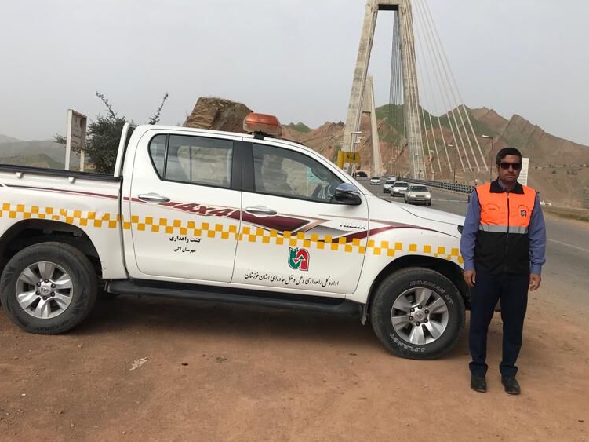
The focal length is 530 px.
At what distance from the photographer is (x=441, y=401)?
3.83 metres

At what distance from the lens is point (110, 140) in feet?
55.6

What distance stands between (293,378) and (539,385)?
198 cm

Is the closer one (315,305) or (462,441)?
(462,441)

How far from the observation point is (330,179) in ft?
15.7

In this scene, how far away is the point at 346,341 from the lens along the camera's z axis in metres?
5.06

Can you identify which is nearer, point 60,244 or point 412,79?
point 60,244

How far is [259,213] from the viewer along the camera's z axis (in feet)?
15.0

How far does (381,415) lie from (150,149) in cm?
300

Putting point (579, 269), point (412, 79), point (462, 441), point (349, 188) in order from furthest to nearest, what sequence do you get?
point (412, 79)
point (579, 269)
point (349, 188)
point (462, 441)

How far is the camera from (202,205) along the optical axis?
4.61 metres

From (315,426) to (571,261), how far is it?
1021cm

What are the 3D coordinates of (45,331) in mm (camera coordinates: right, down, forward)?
(-2204, 975, 4699)

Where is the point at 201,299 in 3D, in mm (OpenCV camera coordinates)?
(-806, 681, 4617)

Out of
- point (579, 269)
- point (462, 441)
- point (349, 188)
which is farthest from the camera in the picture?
point (579, 269)

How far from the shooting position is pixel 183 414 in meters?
3.39

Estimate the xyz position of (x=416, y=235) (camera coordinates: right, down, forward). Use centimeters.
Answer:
(106, 12, 462)

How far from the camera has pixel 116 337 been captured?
4818mm

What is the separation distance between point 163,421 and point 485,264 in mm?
2540

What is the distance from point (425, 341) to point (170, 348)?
222 centimetres

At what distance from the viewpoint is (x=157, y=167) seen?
4.76 meters

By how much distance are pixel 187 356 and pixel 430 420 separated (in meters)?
2.03
